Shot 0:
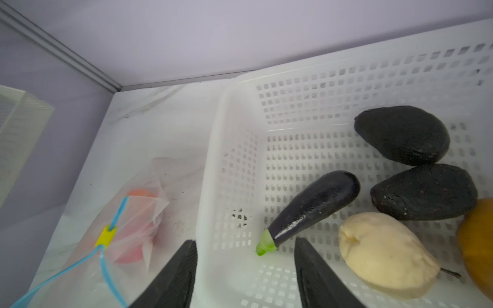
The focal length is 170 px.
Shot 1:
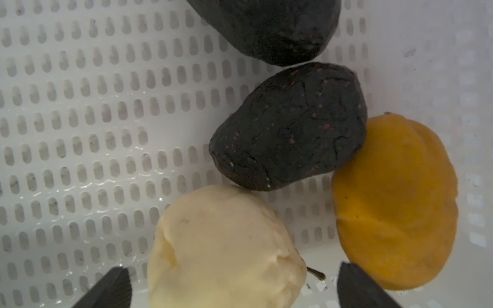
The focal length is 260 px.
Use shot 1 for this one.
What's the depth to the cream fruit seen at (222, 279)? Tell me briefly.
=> About 4.3in from the camera.
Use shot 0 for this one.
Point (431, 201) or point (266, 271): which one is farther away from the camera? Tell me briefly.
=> Point (266, 271).
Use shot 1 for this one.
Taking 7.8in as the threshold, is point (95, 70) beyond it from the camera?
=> no
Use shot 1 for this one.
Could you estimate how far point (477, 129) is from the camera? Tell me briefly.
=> About 5.9in.
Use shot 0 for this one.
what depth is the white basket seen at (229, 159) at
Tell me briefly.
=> That's 9.0in.
